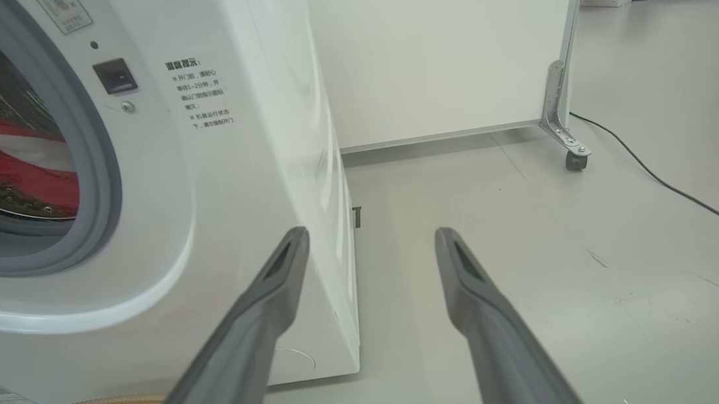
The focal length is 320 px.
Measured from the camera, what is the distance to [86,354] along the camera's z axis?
0.371m

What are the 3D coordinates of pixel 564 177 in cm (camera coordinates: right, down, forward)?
(49.1, -5.9, 77.2)

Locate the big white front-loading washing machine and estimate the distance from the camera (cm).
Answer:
(235, 202), 25.2 cm

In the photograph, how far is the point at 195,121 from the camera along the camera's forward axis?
0.210m

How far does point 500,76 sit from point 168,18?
79.4 centimetres

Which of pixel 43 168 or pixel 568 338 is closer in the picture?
pixel 43 168

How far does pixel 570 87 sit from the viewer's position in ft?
2.713

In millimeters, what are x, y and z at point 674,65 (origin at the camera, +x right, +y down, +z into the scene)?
(1221, -533, 1210)

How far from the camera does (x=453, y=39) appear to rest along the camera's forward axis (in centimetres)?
73.9

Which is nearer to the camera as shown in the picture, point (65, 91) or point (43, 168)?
point (65, 91)

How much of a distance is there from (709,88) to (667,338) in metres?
1.079

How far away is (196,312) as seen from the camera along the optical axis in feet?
1.089

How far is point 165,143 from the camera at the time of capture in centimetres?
23.6

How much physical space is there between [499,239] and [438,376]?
0.311 meters

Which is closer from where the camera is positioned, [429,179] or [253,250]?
[253,250]

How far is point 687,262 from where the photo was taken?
52.9cm

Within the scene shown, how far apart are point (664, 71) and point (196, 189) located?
5.420ft

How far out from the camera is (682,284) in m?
0.498
